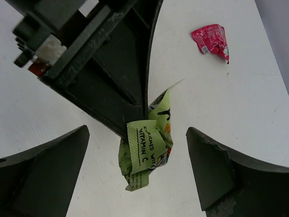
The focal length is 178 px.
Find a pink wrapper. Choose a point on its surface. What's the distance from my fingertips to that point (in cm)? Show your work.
Where the fingertips would meet: at (137, 131), depth ~ 14.9 cm
Pink wrapper: at (210, 39), depth ~ 37.0 cm
Ahead = object depth - fingertip depth = 37.0 - 14.9 = 22.1 cm
Right of the fingertips ~ 14.5 cm
Down from the fingertips ~ -16.7 cm
Straight-line distance = sqrt(ahead**2 + right**2 + down**2) = sqrt(22.1**2 + 14.5**2 + (-16.7)**2) = 31.3 cm
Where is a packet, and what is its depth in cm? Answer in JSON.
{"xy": [145, 151], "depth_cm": 13.2}
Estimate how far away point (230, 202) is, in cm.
7.6
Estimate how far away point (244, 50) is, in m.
0.43
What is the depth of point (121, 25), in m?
0.10
